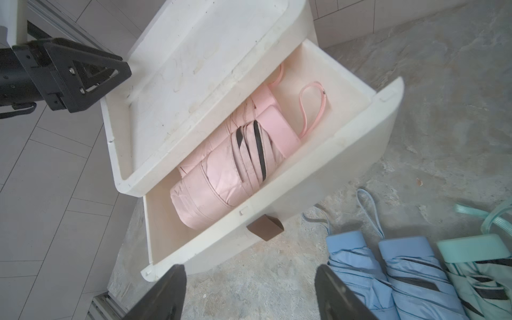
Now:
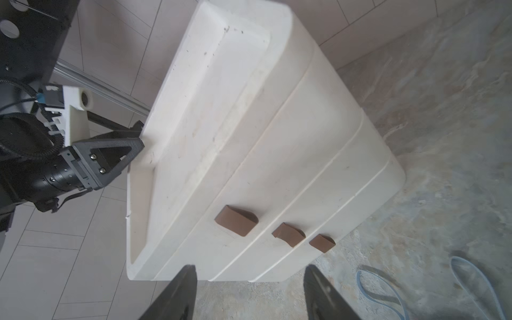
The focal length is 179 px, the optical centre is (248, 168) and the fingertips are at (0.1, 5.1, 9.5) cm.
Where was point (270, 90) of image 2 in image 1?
[282, 43]
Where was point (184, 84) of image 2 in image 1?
[178, 24]
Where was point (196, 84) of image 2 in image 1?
[191, 27]
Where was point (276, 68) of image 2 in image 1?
[290, 28]
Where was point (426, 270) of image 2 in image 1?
[343, 199]
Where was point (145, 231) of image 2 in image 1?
[131, 157]
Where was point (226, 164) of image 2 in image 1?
[239, 94]
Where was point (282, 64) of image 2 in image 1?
[294, 27]
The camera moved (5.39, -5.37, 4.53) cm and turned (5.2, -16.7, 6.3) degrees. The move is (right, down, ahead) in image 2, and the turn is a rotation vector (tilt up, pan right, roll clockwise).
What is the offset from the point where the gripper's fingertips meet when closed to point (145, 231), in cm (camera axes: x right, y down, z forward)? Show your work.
Match in image 1: (131, 157)
Lens distortion: small
Corrected for the turn = (131, 157) rotated by (-5.2, 16.7, -6.3) degrees = (195, 182)
Shift in x = 195 − 145 = 50 px
Pixels from centre = 195 − 248 = -53 px
Depth = (focal length × move right − pixels from centre × move ahead) / shift = (179 × 5.39 − (-53) × 4.53) / 50 = (964.81 − (-240.09)) / 50 = 1204.9 / 50 = 24.1 cm
Right of the camera ≈ -13.9 cm
Down from the camera ≈ 7.8 cm
Offset = (right, down, depth) − fingertips = (-13.9, 7.8, 24.1) − (0.1, 5.1, 9.5) = (-14.0, 2.7, 14.6) cm
If I closed now, would that point be between the fingertips? no
